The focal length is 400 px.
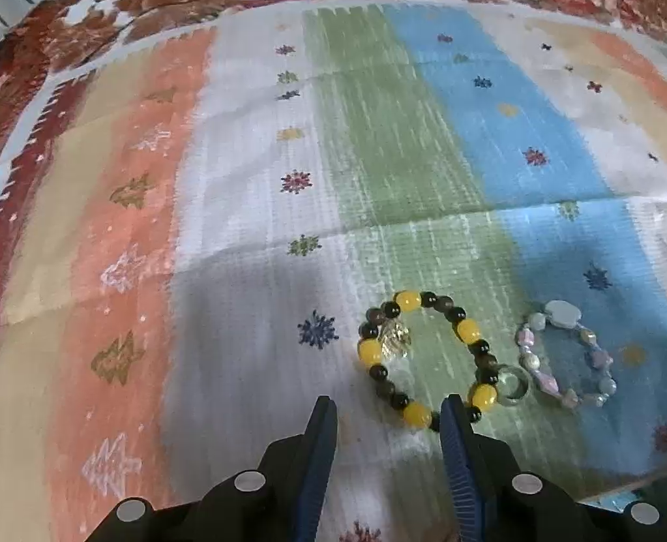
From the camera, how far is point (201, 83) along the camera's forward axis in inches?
15.03

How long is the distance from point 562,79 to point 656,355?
0.327m

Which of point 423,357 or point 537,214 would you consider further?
point 537,214

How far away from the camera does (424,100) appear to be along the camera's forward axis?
0.338m

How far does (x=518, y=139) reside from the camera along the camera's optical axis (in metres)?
0.303

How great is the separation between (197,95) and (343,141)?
17.8 cm

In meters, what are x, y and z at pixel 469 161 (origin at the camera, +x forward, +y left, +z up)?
(0.291, -0.103, 0.087)

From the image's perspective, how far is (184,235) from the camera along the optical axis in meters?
0.268

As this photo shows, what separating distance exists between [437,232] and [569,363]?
0.118 metres

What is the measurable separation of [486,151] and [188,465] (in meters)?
0.301

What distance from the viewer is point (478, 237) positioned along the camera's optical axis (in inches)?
9.91

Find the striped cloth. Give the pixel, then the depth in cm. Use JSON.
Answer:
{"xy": [250, 286], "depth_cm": 24.2}

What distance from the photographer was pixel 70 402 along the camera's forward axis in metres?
0.206

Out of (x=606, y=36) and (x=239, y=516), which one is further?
(x=606, y=36)

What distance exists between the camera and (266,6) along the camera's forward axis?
495 mm

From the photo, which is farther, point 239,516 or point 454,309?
point 454,309

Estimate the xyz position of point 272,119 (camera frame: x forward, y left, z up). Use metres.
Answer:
(0.333, 0.056, 0.133)

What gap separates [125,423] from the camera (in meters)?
0.197
